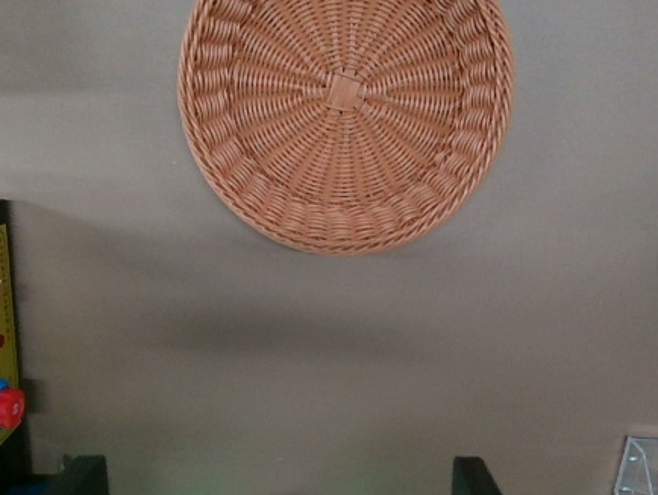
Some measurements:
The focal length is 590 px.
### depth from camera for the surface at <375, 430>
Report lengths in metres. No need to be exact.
I'd say 0.67 m.

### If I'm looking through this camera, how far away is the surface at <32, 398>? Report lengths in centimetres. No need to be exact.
The depth is 66 cm.

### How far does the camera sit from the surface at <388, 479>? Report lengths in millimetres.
About 684 mm from the camera.

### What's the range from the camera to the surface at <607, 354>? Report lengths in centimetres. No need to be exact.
Approximately 64 cm.

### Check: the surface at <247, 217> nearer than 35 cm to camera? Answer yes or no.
No

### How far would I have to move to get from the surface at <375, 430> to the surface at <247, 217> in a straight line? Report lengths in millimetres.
My estimate is 294 mm.

